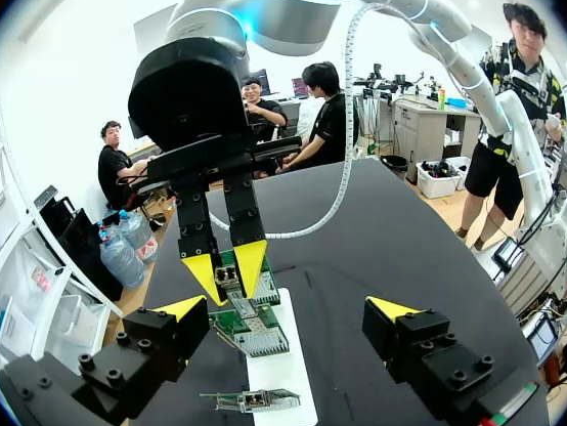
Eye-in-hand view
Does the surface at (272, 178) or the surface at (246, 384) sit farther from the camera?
The surface at (272, 178).
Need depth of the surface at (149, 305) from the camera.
35.0 cm.
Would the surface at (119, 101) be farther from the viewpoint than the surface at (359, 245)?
Yes.
